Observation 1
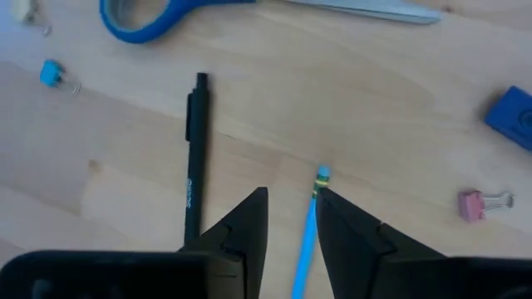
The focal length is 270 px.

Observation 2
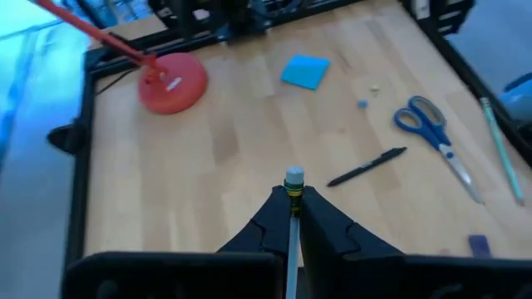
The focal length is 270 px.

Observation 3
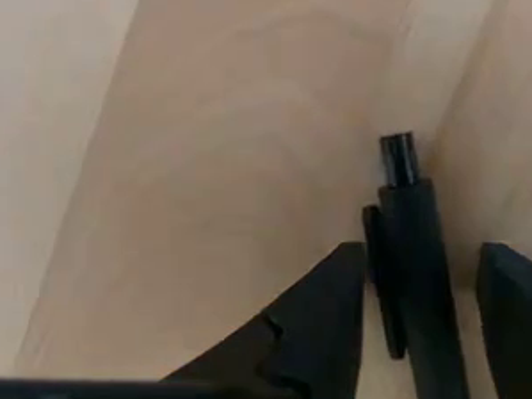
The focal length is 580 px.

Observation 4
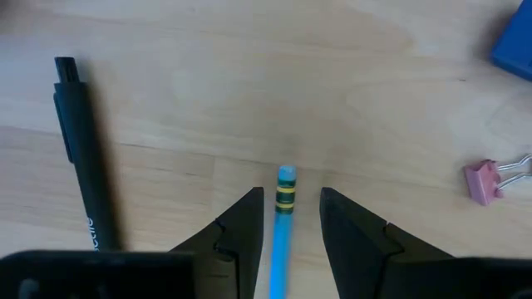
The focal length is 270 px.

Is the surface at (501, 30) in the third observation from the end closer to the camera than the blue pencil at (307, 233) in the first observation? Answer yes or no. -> No
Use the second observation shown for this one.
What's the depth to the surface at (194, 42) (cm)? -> 60.9
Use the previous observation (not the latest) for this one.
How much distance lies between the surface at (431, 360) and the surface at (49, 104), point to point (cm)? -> 8.3
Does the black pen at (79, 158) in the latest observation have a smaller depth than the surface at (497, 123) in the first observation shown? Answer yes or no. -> Yes
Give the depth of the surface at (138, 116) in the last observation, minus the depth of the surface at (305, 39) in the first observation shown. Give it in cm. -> -3.8
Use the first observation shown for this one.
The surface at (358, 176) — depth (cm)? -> 15.7
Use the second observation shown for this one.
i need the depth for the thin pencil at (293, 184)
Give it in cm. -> 10.2
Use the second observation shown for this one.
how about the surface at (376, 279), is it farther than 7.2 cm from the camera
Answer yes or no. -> No
